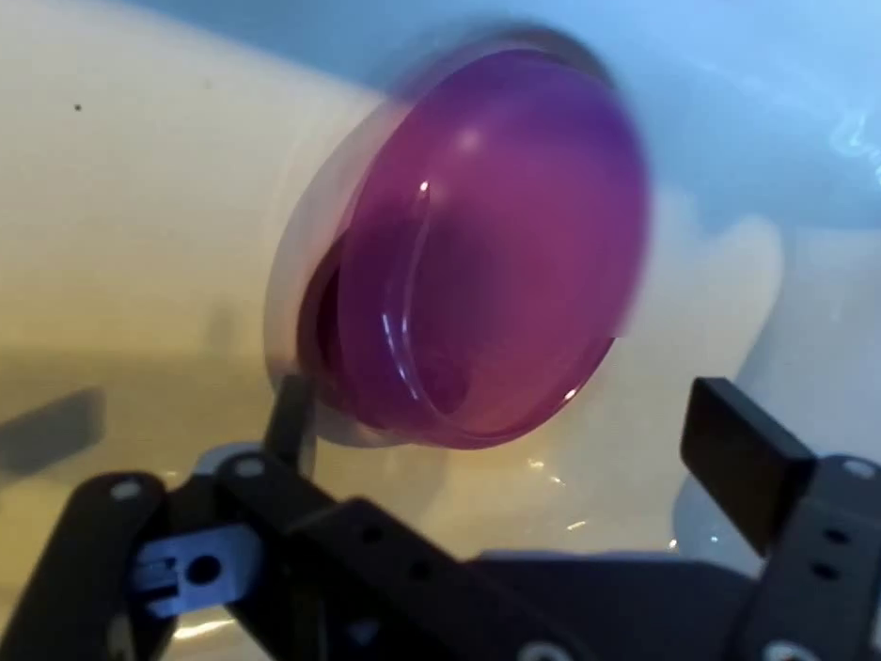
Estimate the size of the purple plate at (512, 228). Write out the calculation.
Actual span: about 17.3 cm
Opposite edges: (401, 435), (581, 71)
Span in the image = sqrt((581 - 401)^2 + (435 - 71)^2) = 406 px
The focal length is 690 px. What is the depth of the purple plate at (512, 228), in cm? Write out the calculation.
Depth = focal length * actual span / span in the image = 690 * 17.3 / 406 = 29.4 cm
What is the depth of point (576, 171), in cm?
30.5
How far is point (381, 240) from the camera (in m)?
0.27
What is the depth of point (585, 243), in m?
0.33
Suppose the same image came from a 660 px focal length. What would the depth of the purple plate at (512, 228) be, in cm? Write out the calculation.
Depth = focal length * actual span / span in the image = 660 * 17.3 / 406 = 28.1 cm
